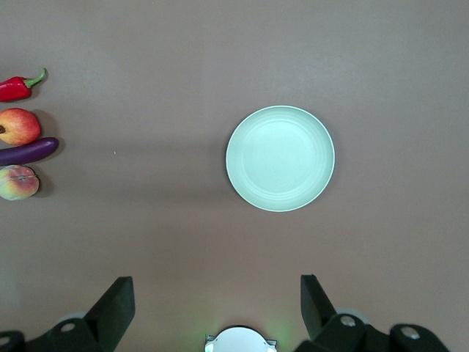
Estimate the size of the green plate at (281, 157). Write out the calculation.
Real span ≈ 22.4 cm
Edge pixels: (226, 158), (334, 158)
Span in the image = 334 − 226 = 108 px
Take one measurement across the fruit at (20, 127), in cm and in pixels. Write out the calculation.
Real span ≈ 7.4 cm
Edge pixels: (20, 108), (20, 144)
Span in the image = 144 − 108 = 36 px
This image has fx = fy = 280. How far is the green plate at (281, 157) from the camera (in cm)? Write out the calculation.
Distance from the camera = focal length × real span / span in the image = 280 × 22.4 / 108 = 58.1 cm
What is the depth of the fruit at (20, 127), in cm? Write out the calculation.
Distance from the camera = focal length × real span / span in the image = 280 × 7.4 / 36 = 57.6 cm
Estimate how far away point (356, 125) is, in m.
0.582
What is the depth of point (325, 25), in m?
0.542
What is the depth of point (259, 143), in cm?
60.0
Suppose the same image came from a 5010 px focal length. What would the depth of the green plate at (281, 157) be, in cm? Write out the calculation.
Distance from the camera = focal length × real span / span in the image = 5010 × 22.4 / 108 = 1039.1 cm
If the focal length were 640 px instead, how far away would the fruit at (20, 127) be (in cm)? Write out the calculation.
Distance from the camera = focal length × real span / span in the image = 640 × 7.4 / 36 = 131.6 cm
